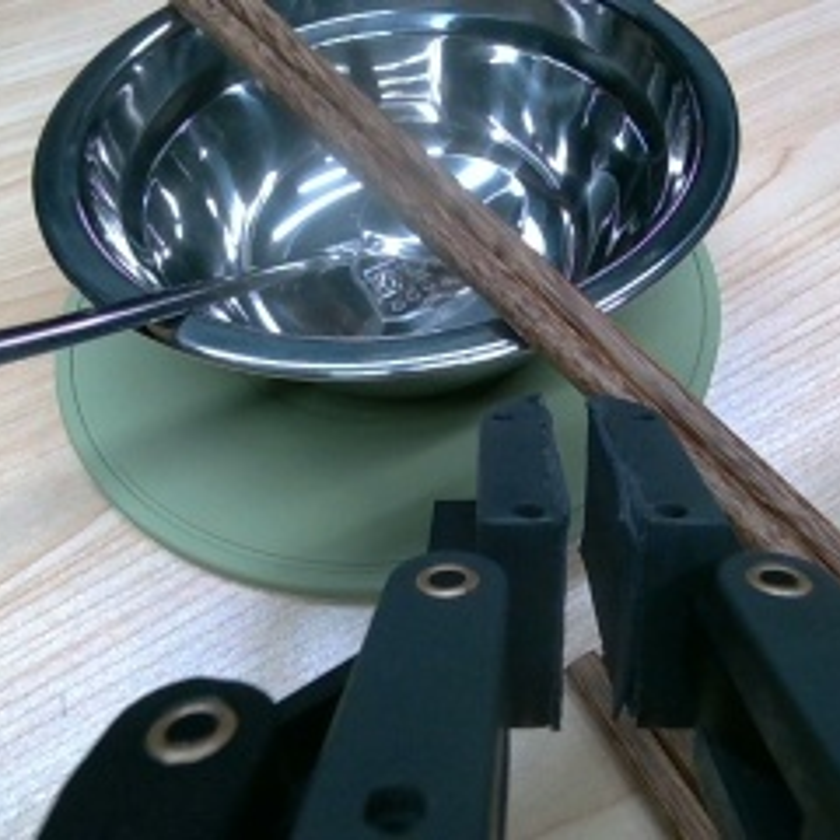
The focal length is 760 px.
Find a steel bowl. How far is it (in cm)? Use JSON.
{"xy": [183, 180], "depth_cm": 17.1}
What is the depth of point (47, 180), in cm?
14.1
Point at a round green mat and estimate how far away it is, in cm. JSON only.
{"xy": [278, 477], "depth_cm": 15.9}
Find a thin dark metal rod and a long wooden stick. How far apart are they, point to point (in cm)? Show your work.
Thin dark metal rod: at (12, 341), depth ~ 9.7 cm
Long wooden stick: at (519, 288), depth ~ 11.0 cm
Difference across the image ~ 6.6 cm
Depth difference = 11.0 - 9.7 = 1.3 cm
Straight-line distance = sqrt(difference across the image**2 + depth difference**2) = sqrt(6.6**2 + 1.3**2) = 6.7 cm
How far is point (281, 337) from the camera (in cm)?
12.0
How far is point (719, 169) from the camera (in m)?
0.14
